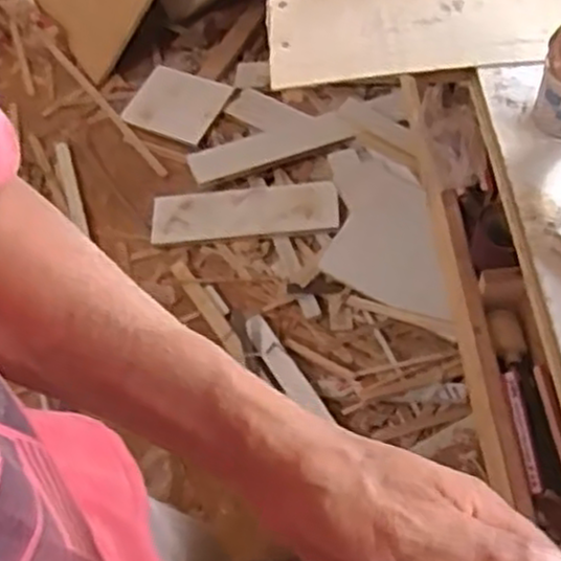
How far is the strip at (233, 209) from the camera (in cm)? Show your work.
Edge pixels: (152, 221), (339, 205)
Actual size ≈ 38.7 cm
Size in pixels = sqrt((339 - 152)^2 + (221 - 205)^2) = 188 px
Focal length ≈ 770 px
Depth = focal length * actual size / size in pixels = 770 * 38.7 / 188 = 158.5 cm
